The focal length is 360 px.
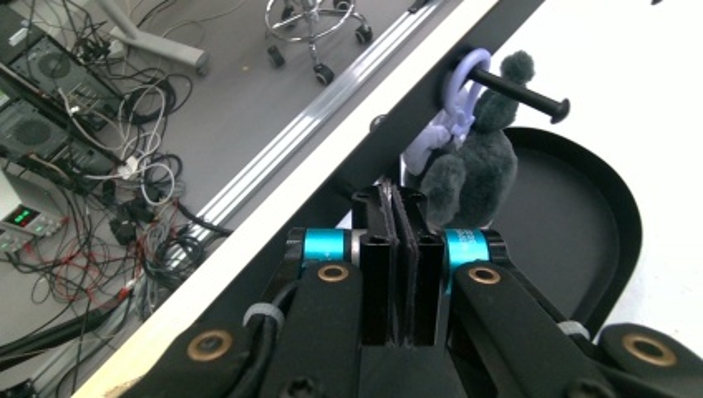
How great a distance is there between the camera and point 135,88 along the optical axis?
1.38 metres

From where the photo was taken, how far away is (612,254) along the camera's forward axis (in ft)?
0.87

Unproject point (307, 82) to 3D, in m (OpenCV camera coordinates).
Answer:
(-0.150, -0.405, 1.259)

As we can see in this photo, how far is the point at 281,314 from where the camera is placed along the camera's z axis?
68mm

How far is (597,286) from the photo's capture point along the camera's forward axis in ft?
0.85

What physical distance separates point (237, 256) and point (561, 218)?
0.930 ft

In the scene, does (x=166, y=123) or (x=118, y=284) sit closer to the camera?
(x=118, y=284)

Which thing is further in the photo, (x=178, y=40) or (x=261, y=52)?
(x=178, y=40)

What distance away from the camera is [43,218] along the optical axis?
3.730ft

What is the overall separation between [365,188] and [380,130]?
2.1 cm

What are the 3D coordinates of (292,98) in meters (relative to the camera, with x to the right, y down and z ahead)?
(-0.199, -0.342, 1.241)

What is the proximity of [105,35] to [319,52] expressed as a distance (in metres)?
0.98

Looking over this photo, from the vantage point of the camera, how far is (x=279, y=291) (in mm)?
74

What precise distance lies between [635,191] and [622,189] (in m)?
0.04

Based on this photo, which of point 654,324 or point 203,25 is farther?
point 203,25

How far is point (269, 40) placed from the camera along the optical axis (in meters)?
1.39

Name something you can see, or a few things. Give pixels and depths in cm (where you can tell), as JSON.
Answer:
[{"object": "lilac ring", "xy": [453, 106]}, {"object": "black oval tray", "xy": [614, 216], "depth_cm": 27.4}, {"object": "black peg", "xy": [521, 93], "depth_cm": 12.4}, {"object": "grey plush toy", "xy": [471, 174], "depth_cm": 17.6}]

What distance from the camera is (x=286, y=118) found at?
3.967ft
